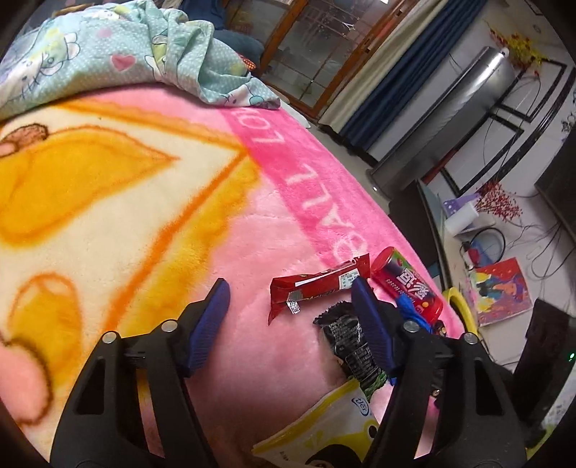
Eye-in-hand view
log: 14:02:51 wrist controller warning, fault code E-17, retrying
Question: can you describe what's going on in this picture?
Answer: a black gripper is reaching over a bed with a pink, yellow and white patterned sheet, where a few snack wrappers are lying around. there's a folded light blue patterned blanket at the far left, and a wooden-framed door and a dark curtain in the background. the whole view looks tilted.

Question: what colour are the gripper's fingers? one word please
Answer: black

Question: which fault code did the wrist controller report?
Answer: the wrist controller reported fault code E-17.

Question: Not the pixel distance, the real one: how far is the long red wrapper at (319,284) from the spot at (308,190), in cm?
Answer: 11.8

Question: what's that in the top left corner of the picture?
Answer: it's a light blue patterned blanket or cloth bunched up on the bed.

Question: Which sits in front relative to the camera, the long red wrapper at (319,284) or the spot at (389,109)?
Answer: long red wrapper at (319,284)

